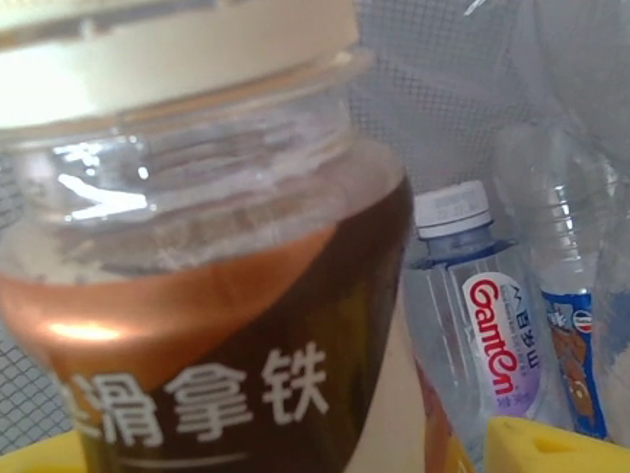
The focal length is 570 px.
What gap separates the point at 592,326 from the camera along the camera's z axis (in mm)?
187

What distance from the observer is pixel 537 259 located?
0.209 metres

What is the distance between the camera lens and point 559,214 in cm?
19.5

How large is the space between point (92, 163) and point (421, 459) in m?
0.048

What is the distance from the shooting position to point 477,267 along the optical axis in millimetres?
223

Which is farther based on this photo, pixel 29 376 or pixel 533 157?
pixel 533 157

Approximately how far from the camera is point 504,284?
0.220 metres

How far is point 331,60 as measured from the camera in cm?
6.1

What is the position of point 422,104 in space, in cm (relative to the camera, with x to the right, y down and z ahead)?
(3.7, -4.6, 19.3)

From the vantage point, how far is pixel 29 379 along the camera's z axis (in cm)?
14.8

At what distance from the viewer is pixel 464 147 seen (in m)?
0.211

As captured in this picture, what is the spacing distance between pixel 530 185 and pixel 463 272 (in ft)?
0.147

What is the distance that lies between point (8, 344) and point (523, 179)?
16.9 centimetres

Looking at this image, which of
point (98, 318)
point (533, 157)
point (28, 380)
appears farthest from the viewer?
point (533, 157)

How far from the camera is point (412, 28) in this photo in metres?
0.168

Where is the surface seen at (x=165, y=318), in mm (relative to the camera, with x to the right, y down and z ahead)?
(-13, 7, 49)

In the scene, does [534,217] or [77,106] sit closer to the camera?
[77,106]

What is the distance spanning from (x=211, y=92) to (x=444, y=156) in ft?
0.563

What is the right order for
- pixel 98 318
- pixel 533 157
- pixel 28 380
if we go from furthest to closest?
pixel 533 157 → pixel 28 380 → pixel 98 318

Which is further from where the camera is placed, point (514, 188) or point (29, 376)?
point (514, 188)

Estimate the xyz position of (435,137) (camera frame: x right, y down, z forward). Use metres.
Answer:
(0.045, -0.037, 0.207)

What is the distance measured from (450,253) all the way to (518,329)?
4.0 cm
